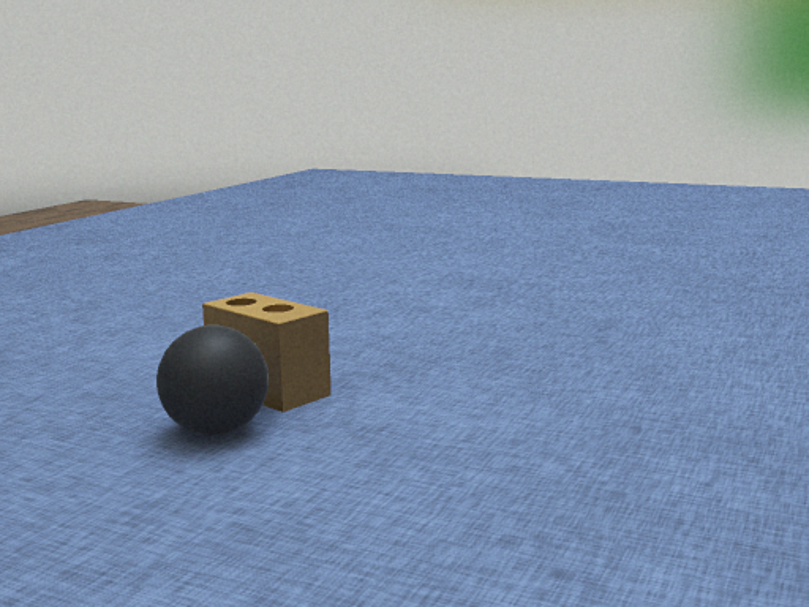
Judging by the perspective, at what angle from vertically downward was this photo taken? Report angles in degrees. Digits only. 76
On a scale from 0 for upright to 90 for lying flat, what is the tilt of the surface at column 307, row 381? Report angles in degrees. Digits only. 0
